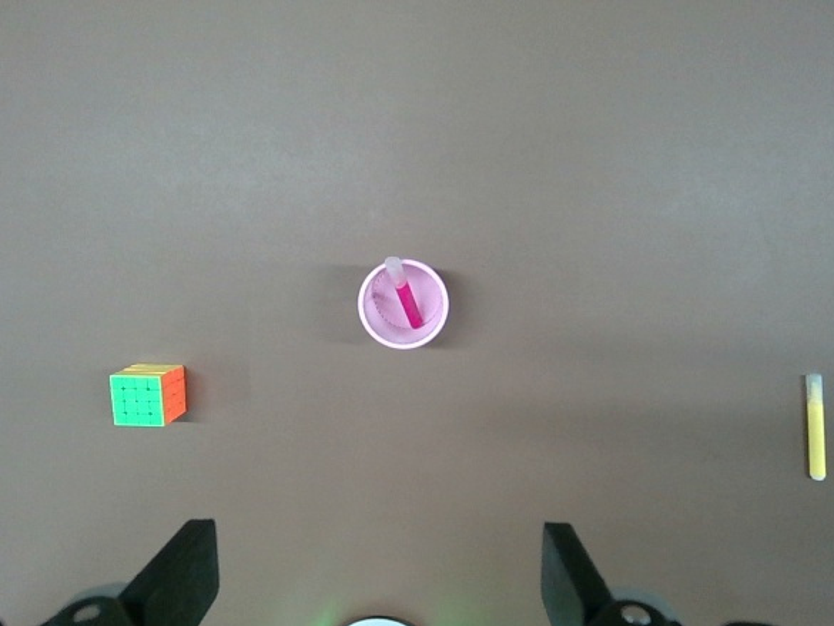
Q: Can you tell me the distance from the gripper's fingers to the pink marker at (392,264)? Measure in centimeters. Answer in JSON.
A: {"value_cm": 39.6}
